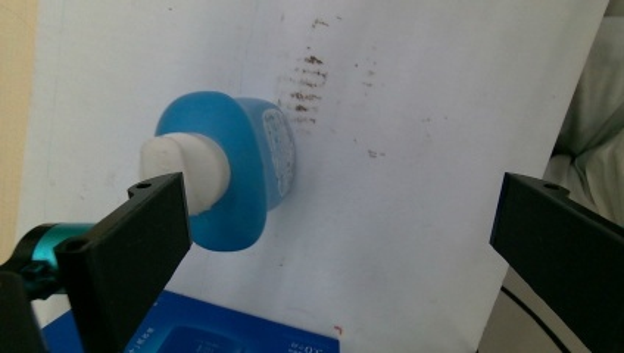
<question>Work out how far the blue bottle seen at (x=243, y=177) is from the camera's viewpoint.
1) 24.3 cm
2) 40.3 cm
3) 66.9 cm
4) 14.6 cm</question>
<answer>4</answer>
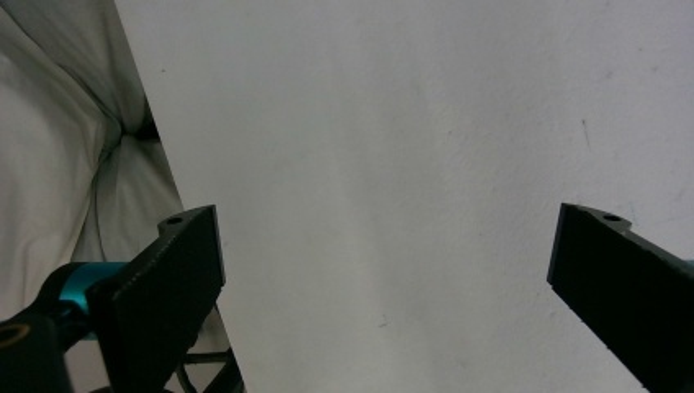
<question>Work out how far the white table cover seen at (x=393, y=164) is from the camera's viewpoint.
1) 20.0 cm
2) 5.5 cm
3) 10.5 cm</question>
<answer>1</answer>
